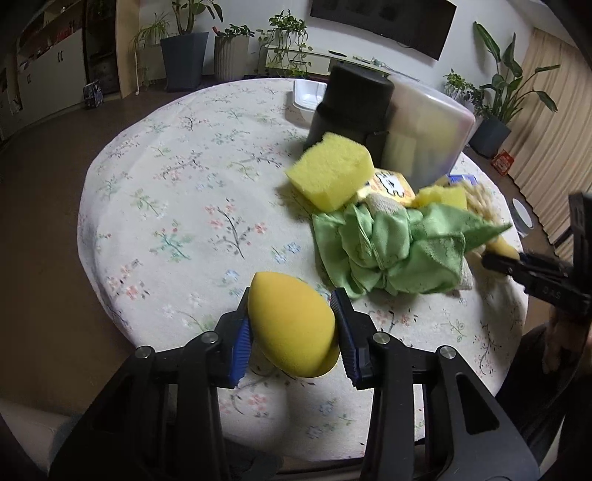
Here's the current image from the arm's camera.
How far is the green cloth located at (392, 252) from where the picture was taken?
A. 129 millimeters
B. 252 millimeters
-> A. 129 millimeters
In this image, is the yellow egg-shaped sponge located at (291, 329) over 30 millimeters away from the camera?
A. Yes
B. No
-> A. Yes
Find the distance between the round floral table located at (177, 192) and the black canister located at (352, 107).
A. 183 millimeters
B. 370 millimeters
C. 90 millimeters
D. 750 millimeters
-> A. 183 millimeters
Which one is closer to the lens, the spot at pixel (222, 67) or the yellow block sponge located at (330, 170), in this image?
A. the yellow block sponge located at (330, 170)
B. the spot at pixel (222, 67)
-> A. the yellow block sponge located at (330, 170)
